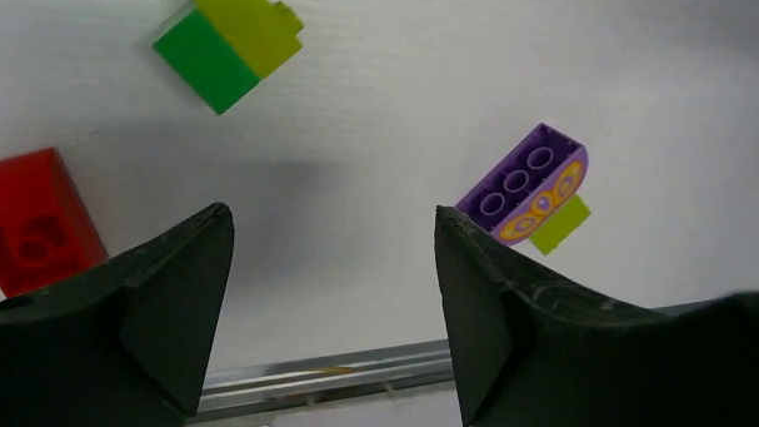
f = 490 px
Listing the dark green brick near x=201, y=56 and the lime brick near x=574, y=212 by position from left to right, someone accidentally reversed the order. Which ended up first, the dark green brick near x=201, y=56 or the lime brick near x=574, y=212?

the lime brick

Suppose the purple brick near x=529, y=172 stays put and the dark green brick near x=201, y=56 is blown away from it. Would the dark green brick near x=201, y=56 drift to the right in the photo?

no

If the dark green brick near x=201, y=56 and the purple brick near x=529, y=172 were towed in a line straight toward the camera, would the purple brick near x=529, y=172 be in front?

no

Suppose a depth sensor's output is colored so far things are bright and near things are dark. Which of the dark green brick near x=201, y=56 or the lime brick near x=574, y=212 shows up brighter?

the lime brick

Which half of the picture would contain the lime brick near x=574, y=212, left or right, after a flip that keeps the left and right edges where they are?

right

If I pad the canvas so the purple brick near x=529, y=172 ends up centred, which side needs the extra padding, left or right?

right

